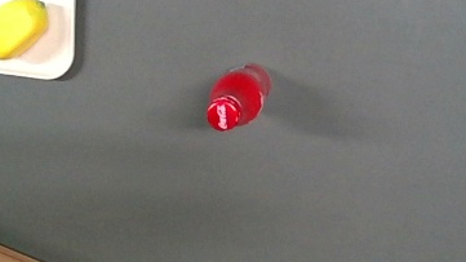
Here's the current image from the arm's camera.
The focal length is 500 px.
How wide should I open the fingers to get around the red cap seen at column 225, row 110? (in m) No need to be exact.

Around 0.03 m across.

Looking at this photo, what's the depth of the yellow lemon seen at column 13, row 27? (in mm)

The yellow lemon seen at column 13, row 27 sits about 535 mm away.

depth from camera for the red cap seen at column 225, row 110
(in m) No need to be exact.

0.42 m from the camera.

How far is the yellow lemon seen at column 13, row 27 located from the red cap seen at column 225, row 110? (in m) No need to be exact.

Roughly 0.28 m in a straight line.

